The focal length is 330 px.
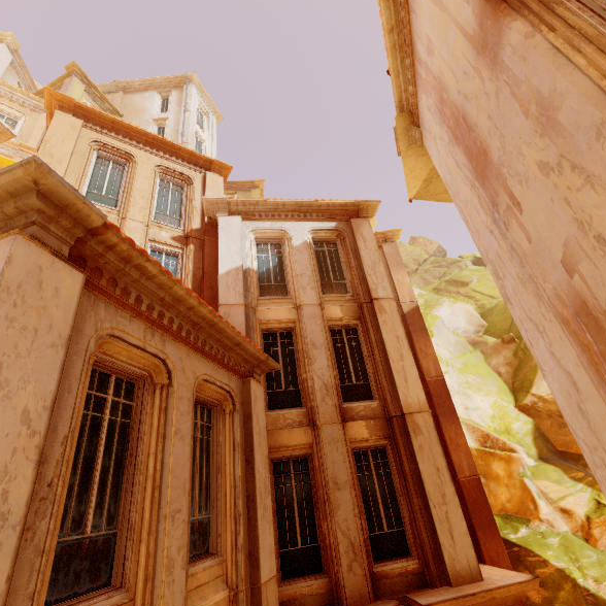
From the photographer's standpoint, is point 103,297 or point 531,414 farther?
point 531,414

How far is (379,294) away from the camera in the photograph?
1143cm

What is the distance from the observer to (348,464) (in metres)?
8.69

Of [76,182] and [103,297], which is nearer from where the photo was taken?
[103,297]

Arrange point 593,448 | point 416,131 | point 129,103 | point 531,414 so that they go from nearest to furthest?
point 593,448 < point 416,131 < point 531,414 < point 129,103

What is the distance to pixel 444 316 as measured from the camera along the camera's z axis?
88.8 feet

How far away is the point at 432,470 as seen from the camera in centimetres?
860

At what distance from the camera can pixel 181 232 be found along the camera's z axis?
12880 millimetres

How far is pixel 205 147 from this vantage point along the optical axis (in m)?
25.8

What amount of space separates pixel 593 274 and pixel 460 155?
4719mm

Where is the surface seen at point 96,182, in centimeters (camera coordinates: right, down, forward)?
(-752, -436, 1211)

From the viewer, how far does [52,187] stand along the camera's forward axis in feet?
11.4

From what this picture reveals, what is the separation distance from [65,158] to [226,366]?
9.68 metres

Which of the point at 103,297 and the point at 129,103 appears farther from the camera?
the point at 129,103

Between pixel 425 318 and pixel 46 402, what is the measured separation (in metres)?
24.9

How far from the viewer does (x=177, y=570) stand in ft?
14.4

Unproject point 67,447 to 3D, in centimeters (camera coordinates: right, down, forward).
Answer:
(-244, 150, 342)

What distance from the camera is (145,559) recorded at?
4.16 metres

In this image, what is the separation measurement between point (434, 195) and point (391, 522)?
11898 millimetres

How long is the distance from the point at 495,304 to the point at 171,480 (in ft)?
101

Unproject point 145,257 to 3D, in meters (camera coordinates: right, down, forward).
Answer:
(-2.20, -0.64, 4.64)

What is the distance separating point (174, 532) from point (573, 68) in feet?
24.2

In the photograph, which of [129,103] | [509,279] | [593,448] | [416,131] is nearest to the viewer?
[593,448]
